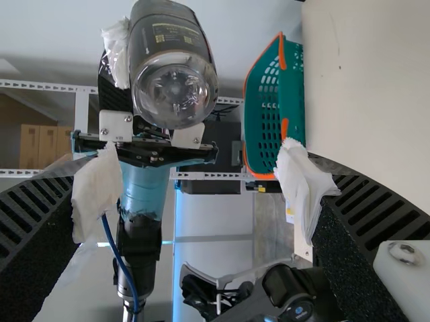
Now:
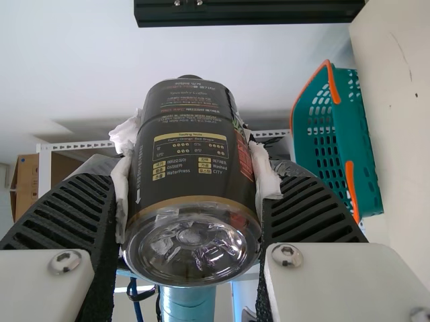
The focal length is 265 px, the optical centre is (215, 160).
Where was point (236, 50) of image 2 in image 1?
[203, 9]
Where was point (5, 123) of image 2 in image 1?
out of view
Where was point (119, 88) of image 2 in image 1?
[80, 29]
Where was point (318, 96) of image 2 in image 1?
[270, 67]
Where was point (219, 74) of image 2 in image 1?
hidden
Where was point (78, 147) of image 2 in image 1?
[27, 87]
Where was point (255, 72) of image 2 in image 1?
[218, 35]
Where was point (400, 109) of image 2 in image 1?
[328, 79]
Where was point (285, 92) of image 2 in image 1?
[243, 61]
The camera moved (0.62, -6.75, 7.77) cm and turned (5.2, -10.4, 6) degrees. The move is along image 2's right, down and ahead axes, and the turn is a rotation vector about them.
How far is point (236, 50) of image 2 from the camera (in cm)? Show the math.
In image 1: (203, 9)
Lens distortion: small
Without the rotation = (203, 9) rotated by (-5.2, 10.4, -6) degrees = (237, 38)
Shift in y = 38 - 50 = -12 px
Pixels from centre = 38 - 160 = -122 px
Depth = (focal length * move down - pixels from centre * move ahead) / shift = (265 * (-6.75) - (-122) * 7.77) / (-12) = (-1788.75 - (-947.94)) / (-12) = -840.81 / (-12) = 70.1 cm
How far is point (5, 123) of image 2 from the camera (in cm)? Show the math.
In image 1: out of view, so can't triangulate
Depth ≈ 109.8 cm
